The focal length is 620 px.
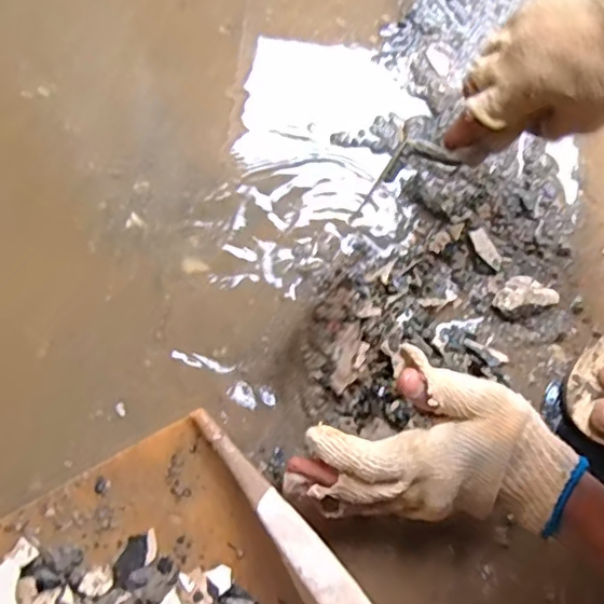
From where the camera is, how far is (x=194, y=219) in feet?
1.61

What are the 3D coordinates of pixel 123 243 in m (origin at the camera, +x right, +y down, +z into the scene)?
(-0.140, -0.046, 0.485)

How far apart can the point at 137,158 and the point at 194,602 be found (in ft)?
1.09

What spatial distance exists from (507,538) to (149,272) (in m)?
0.33

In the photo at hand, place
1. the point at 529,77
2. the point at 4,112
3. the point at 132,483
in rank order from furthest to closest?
the point at 4,112
the point at 132,483
the point at 529,77

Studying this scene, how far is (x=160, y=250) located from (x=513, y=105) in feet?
0.90

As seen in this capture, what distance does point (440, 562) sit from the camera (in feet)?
1.42

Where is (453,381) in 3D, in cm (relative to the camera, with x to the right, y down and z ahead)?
(9.1, 4.8, 37.4)

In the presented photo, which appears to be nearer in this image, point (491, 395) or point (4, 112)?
point (491, 395)

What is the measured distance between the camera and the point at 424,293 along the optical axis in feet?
1.54

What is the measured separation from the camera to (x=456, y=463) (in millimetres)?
361

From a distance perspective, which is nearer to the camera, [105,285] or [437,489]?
[437,489]

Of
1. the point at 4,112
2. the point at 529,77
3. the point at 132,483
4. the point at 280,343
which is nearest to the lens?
the point at 529,77

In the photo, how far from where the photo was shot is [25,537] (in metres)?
0.42

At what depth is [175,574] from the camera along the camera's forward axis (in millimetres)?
413

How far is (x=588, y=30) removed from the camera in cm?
35.1

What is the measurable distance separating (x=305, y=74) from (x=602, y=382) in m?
0.34

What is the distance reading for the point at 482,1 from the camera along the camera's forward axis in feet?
1.80

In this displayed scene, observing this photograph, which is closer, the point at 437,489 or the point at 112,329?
the point at 437,489

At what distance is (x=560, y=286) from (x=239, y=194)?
0.27 metres

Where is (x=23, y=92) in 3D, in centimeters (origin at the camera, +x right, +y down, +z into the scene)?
(-23.1, -17.4, 51.4)

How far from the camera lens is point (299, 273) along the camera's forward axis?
1.575 ft

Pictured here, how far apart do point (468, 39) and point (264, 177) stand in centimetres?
21.8
